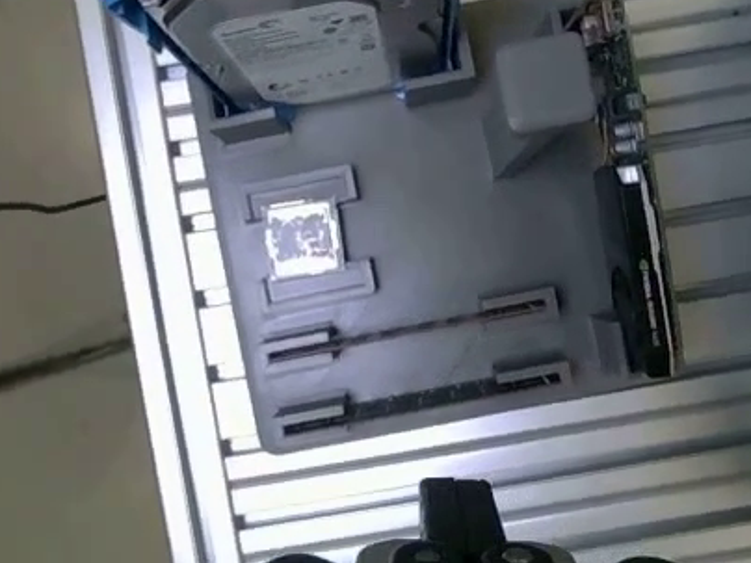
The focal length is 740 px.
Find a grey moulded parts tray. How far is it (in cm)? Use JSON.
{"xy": [422, 277], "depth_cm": 37.1}
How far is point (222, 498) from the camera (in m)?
0.39
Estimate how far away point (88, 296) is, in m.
1.18
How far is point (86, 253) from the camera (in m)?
1.18
